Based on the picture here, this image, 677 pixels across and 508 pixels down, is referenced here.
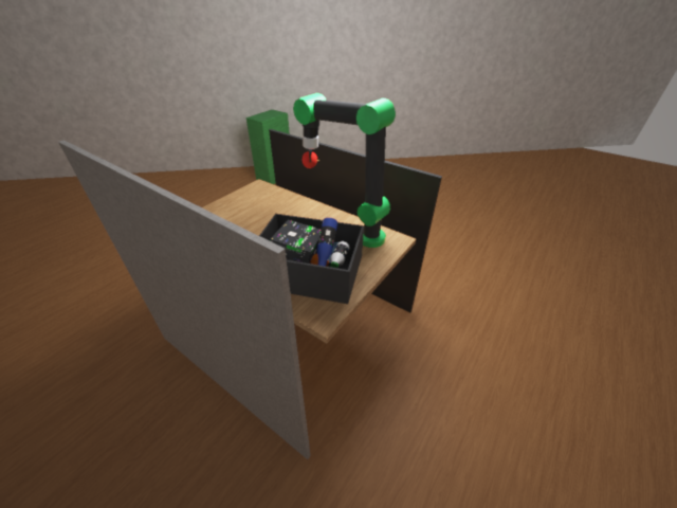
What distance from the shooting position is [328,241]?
1.253 m

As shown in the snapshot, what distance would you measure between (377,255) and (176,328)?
1069 millimetres

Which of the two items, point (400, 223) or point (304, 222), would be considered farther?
point (400, 223)

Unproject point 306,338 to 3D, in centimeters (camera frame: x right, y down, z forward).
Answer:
(-19.4, 50.5, 195.1)

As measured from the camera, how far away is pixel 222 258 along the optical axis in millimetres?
880

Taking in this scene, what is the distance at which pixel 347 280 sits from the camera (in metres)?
1.177

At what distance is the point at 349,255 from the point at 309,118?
614 millimetres

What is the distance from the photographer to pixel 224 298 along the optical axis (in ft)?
3.364

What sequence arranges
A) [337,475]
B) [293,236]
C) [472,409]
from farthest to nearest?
[472,409] → [337,475] → [293,236]

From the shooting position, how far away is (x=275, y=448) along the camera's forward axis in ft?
4.863

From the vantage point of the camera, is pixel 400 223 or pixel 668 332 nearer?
pixel 400 223

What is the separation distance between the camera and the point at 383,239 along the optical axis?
1.527 meters

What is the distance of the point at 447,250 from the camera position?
103.12 inches

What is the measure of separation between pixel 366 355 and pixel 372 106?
1311mm

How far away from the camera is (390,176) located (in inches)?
65.28

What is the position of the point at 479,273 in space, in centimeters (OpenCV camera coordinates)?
(104.6, 14.5, 240.6)

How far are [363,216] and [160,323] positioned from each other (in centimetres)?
127.0

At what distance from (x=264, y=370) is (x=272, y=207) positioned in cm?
93.7

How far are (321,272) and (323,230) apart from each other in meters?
0.188

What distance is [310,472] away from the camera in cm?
140.8

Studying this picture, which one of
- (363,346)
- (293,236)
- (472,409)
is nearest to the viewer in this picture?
(293,236)

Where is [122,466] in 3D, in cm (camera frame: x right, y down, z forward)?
(-94.7, 92.9, 142.2)

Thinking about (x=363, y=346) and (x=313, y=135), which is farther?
(x=363, y=346)
